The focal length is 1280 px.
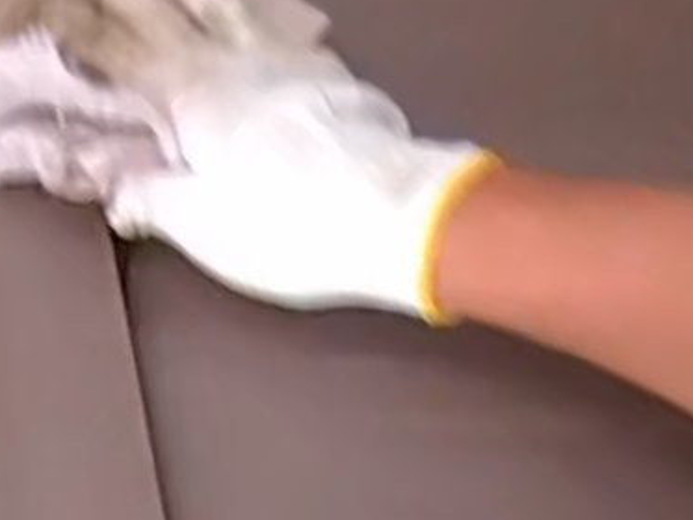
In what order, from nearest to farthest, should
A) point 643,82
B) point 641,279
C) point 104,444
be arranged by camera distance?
point 641,279, point 104,444, point 643,82

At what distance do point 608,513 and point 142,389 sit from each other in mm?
172

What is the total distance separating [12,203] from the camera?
1.524 ft

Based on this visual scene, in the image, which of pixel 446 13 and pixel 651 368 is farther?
pixel 446 13

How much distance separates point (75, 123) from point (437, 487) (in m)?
0.18

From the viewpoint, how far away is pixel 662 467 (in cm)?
47.0

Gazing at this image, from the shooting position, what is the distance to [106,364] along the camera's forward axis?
0.45 metres

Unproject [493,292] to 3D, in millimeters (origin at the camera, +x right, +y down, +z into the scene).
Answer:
(47, 11, 416)

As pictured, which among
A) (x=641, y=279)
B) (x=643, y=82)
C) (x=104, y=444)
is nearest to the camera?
(x=641, y=279)

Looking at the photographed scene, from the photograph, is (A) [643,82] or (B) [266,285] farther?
(A) [643,82]

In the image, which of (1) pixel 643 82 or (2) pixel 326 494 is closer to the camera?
(2) pixel 326 494

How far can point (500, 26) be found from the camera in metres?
0.59

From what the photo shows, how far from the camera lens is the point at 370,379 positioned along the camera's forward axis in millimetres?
463

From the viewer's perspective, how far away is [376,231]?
42.3 cm

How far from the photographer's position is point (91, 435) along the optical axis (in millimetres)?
439

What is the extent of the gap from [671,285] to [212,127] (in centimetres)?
16.1

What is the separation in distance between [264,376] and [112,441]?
0.189ft

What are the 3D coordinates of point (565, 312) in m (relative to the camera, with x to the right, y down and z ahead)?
(0.069, 0.017, 0.409)

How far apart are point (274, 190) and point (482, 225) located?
7.2 cm

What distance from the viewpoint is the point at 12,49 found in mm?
428

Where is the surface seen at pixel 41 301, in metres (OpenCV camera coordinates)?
(-0.109, 0.015, 0.455)

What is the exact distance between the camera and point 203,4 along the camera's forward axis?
51.0cm

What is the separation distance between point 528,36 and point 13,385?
0.931 feet
